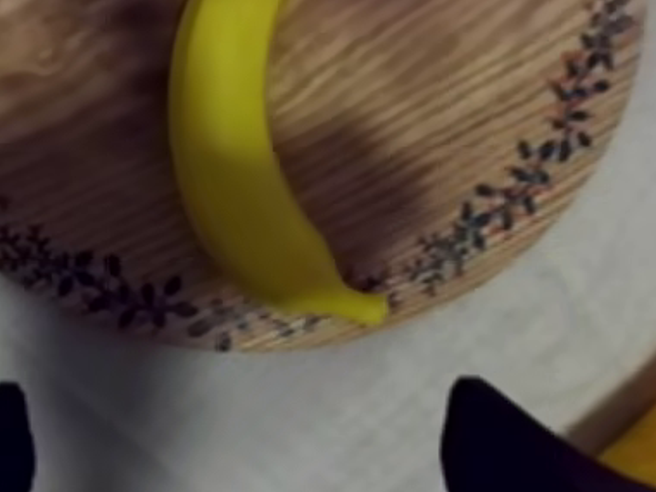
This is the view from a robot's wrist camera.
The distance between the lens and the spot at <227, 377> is 25.1 cm.
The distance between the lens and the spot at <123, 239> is 22.2 cm.
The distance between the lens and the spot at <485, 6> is 23.0 cm.
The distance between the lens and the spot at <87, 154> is 21.6 cm.
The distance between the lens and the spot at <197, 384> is 25.0 cm.
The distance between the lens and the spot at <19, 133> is 20.8 cm.
